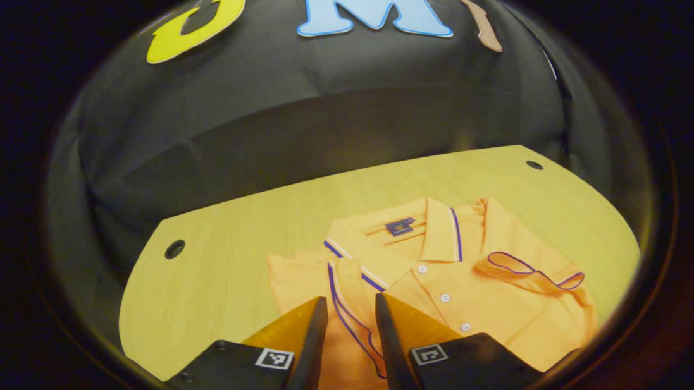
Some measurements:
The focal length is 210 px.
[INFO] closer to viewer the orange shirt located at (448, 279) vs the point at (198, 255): orange shirt located at (448, 279)
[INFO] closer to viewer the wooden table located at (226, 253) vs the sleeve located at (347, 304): sleeve
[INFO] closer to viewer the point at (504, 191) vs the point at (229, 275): point at (229, 275)
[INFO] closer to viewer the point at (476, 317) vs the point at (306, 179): point at (476, 317)
